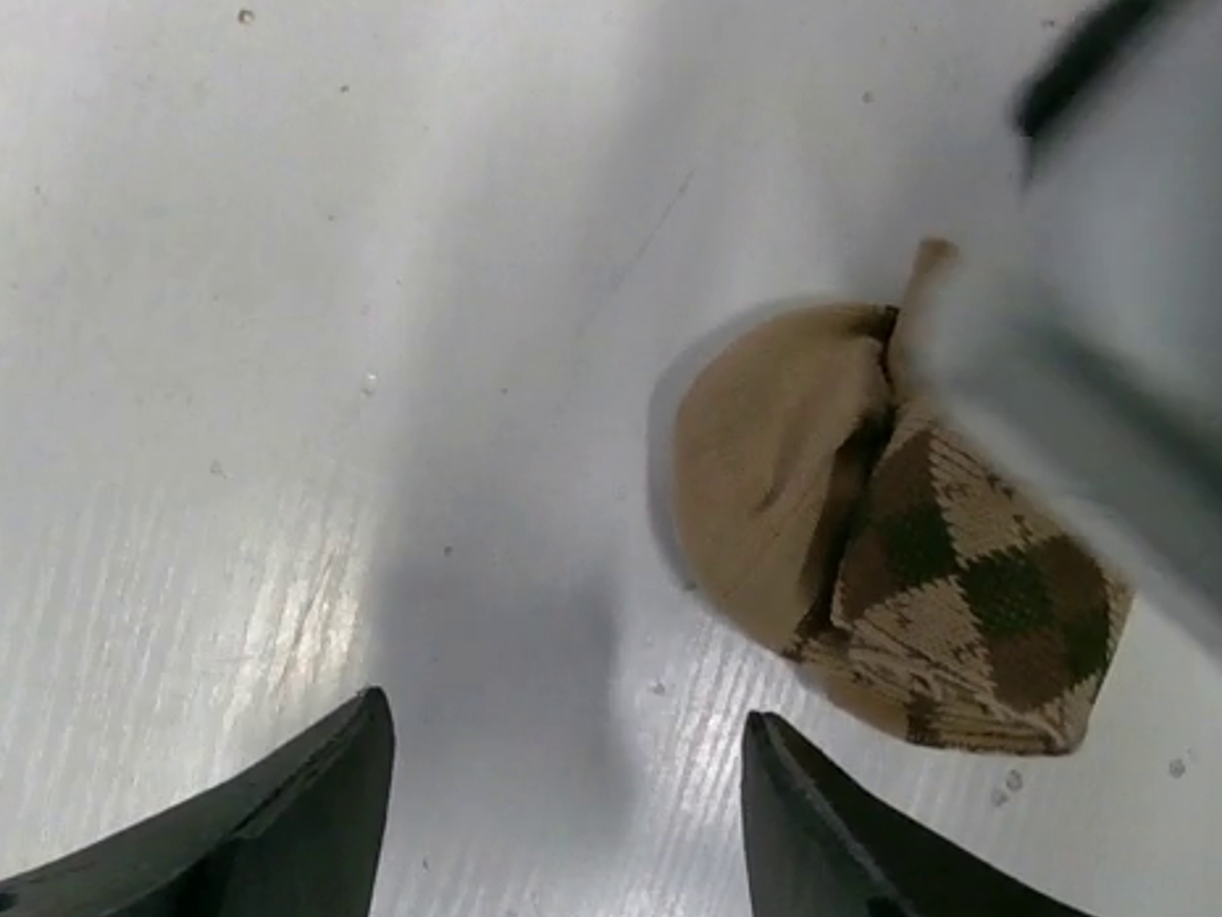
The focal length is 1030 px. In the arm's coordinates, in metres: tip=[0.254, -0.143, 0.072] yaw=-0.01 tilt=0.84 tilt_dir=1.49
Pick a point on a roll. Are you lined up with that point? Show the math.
Roll: pixel (915, 568)
Spot straight below the gripper: (559, 678)
Error right in the image: about 0.057 m
Error up in the image: about 0.024 m
Image right, in the arm's axes = (cos(yaw), sin(yaw)) = (cos(-0.01), sin(-0.01)) = (1.000, -0.010)
Image up, in the arm's axes = (-sin(yaw), cos(yaw)) = (0.010, 1.000)
Move = error right * image right + error up * image up = 0.057 * (1.000, -0.010) + 0.024 * (0.010, 1.000) = (0.057, 0.023) m
Goal = tip + move = (0.254, -0.143) + (0.057, 0.023) = (0.311, -0.120) m
Distance to move = sqrt(0.057^2 + 0.023^2) = 0.061 m
Lined up (within 0.02 m)? 0.061 >= 0.02, so no
